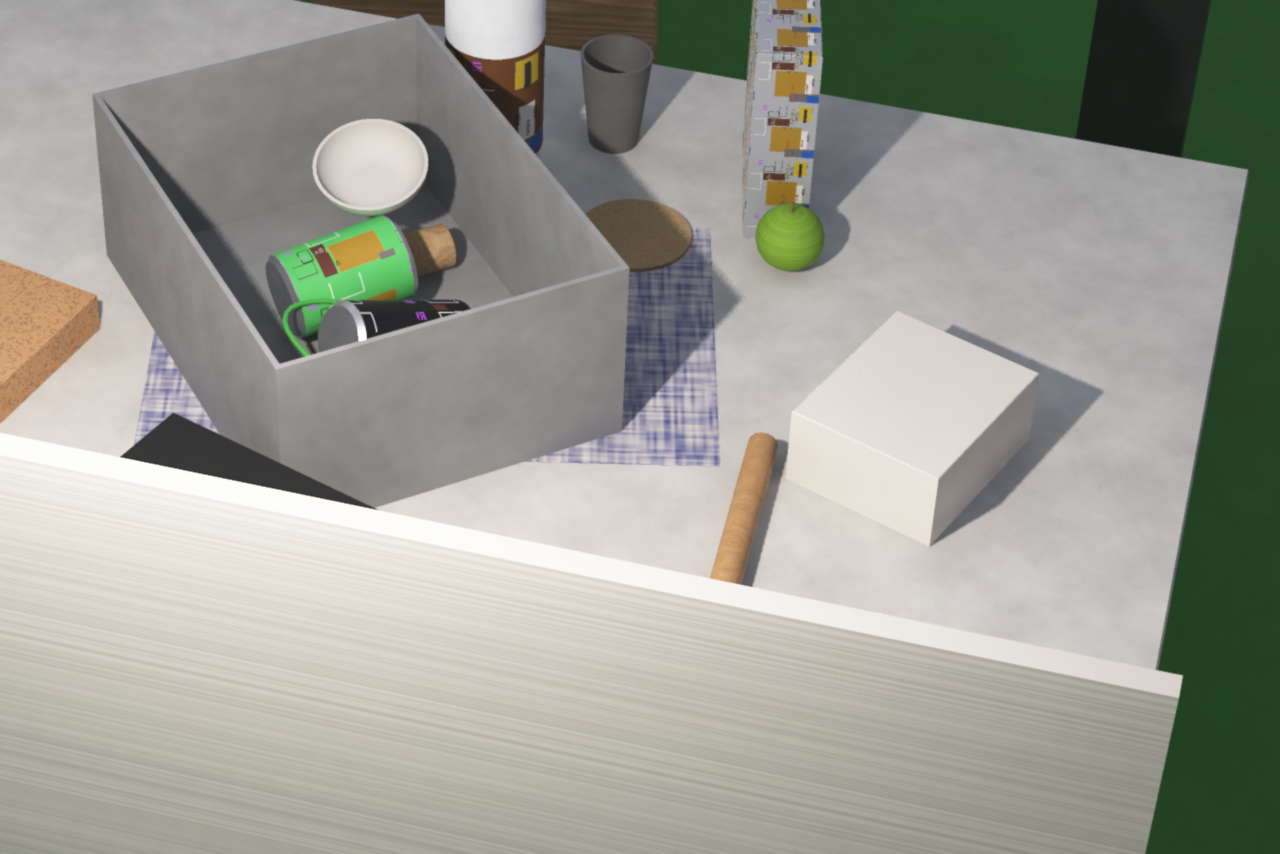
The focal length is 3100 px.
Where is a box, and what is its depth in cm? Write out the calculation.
Pixel: (911, 427)
Edge pixels: (821, 383), (1001, 468)
Size in pixels = √((1001 − 821)² + (468 − 383)²) = 199 px
Actual size ≈ 16.4 cm
Depth = focal length × actual size ÷ size in pixels = 3100 × 16.4 ÷ 199 = 255.5 cm
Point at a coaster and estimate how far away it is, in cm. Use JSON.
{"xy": [643, 232], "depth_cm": 275.7}
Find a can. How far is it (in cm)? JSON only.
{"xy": [342, 271], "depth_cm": 257.1}
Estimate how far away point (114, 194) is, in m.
2.625
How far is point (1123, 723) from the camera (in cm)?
192.6
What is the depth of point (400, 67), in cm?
273.0
